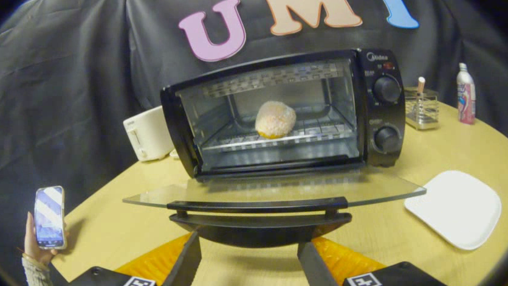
The food at [274, 121]: how wide? Give it in centimeters. Answer in JSON. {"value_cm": 5.8}
Compute the norm of the vector from the food at [274, 121] to the toaster oven at [280, 80]. Give it in centimeters. Answer in JSON. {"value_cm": 7.0}
The food at [274, 121] — depth? Give it in centimeters. Answer in JSON. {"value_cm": 28.0}
